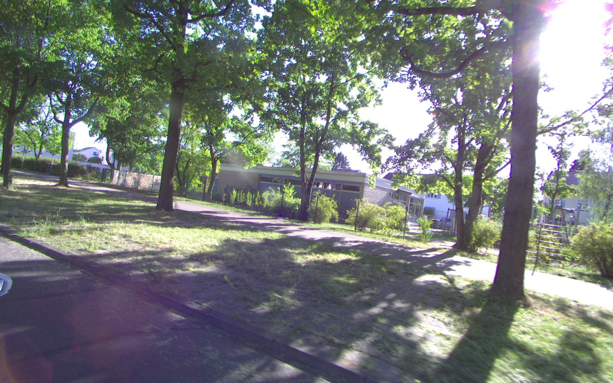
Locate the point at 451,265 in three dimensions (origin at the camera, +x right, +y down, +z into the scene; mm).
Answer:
(4349, 1894, 9517)

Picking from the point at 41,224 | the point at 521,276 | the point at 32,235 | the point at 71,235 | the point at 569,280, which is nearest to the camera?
the point at 521,276

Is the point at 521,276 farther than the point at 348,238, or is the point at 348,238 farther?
the point at 348,238

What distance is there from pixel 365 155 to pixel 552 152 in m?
24.7

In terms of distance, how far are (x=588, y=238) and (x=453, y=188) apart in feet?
16.9

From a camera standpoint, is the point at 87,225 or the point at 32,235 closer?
the point at 32,235

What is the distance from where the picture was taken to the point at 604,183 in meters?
26.7

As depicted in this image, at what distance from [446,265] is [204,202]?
1798cm

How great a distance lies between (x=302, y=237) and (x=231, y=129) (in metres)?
15.1

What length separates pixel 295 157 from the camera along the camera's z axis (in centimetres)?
5833

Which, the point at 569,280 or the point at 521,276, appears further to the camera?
the point at 569,280

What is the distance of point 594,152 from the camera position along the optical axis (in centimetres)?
2906

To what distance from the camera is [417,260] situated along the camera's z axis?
958 cm

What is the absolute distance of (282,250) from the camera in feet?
27.8

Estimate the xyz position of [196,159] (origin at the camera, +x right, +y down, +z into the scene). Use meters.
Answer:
(-9.55, -3.36, 27.02)

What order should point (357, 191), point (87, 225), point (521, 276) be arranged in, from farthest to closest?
point (357, 191)
point (87, 225)
point (521, 276)

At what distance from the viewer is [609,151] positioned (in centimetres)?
2983

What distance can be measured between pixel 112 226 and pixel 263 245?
408 centimetres

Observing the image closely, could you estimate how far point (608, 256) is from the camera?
11.1 m

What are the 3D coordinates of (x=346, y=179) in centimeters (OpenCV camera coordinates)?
(305, -155, 2454)

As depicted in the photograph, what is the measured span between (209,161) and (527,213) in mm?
24030

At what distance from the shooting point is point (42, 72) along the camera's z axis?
1194 cm

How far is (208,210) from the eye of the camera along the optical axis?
17667 millimetres
